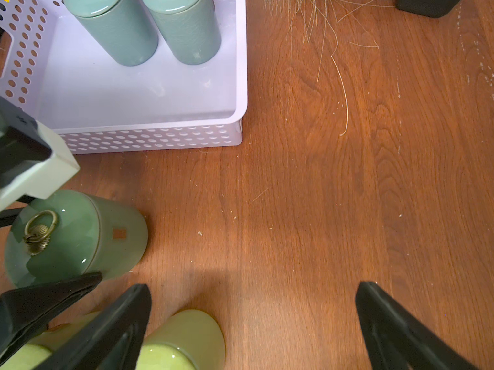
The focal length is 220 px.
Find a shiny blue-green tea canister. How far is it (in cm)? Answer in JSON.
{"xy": [179, 3], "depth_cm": 24.2}
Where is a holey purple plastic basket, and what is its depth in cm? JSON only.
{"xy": [162, 104], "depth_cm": 30.8}
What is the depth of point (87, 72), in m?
0.329
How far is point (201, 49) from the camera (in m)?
0.299
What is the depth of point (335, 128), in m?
0.283
